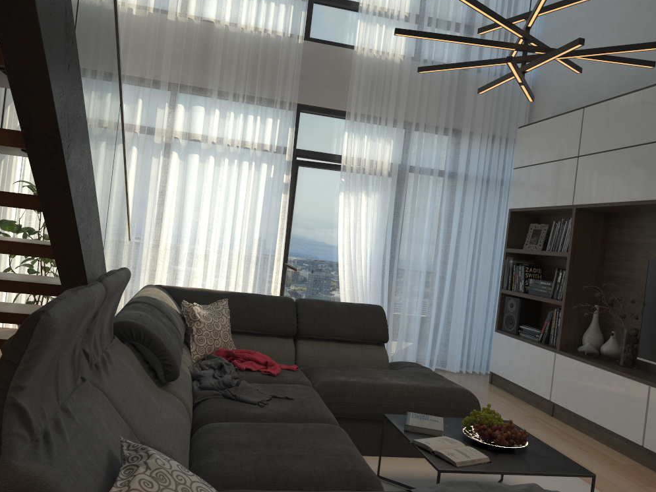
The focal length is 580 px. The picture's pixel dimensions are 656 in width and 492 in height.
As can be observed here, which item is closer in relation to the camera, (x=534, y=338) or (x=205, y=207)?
(x=534, y=338)

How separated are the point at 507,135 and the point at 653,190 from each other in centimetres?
238

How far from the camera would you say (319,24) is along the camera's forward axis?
5834 mm

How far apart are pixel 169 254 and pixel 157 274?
0.23 m

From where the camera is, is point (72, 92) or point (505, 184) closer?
point (72, 92)

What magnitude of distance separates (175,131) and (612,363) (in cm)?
415

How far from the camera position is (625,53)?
478cm

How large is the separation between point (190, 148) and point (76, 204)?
3638mm

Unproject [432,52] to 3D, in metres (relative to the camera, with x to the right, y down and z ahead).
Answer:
(1.03, -1.91, 5.76)

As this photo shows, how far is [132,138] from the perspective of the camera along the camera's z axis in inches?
206

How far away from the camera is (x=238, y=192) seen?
5511 millimetres

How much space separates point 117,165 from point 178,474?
201cm

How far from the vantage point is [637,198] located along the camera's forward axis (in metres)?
3.99

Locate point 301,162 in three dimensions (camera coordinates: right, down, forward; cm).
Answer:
(-27, -85, 597)

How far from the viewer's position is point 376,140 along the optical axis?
18.6 ft

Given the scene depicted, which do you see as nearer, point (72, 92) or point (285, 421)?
point (72, 92)

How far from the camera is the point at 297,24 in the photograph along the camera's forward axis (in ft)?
17.9

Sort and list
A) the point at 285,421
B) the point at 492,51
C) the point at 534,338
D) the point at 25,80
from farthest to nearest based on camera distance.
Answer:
the point at 492,51
the point at 534,338
the point at 285,421
the point at 25,80

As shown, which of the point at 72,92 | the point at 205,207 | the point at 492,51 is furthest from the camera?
the point at 492,51

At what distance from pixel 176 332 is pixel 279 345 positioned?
3.48ft

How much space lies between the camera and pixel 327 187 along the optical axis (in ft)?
19.8

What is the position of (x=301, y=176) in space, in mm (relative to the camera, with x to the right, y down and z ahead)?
(-272, -717, 6021)

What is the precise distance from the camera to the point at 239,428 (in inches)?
90.9
